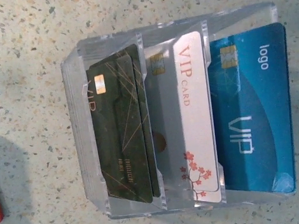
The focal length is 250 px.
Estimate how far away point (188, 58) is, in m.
0.130
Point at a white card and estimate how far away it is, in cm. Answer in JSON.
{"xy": [198, 113], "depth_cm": 13.3}
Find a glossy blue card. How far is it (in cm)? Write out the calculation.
Location: (252, 120)
Endpoints: (245, 32), (256, 191)
Size in pixels = √((256 - 245)² + (191 - 32)²) = 159 px
True size ≈ 8.5 cm
Distance = focal length · true size / size in pixels = 250 · 8.5 / 159 = 13.4 cm
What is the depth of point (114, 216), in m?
0.147
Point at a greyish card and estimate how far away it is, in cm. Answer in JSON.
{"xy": [155, 113], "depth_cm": 14.8}
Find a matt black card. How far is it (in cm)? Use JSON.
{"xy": [119, 132], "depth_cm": 14.9}
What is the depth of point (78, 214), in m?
0.193
